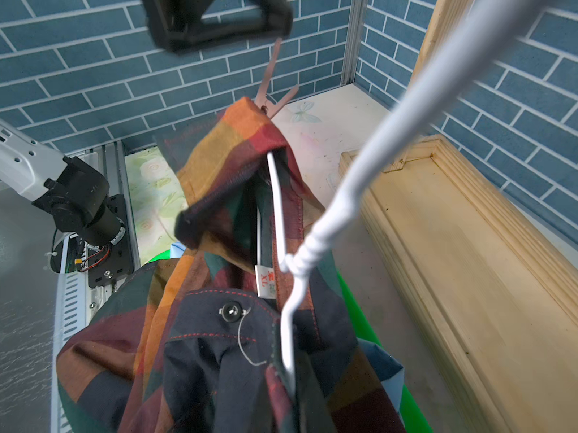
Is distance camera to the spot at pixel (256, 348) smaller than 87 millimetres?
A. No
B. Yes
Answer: A
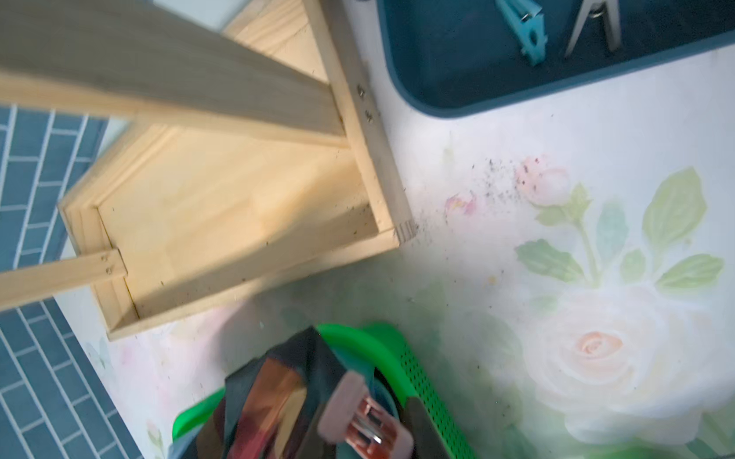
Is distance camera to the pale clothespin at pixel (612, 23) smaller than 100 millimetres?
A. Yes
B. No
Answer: B
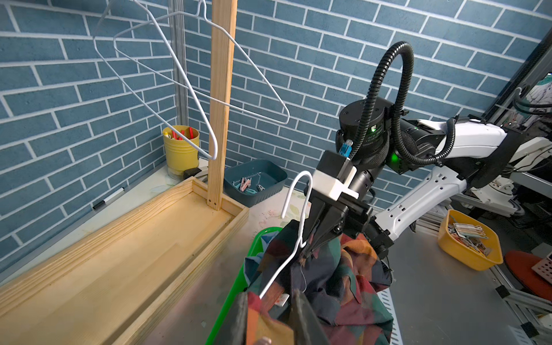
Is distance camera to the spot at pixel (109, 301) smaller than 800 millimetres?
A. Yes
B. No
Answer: A
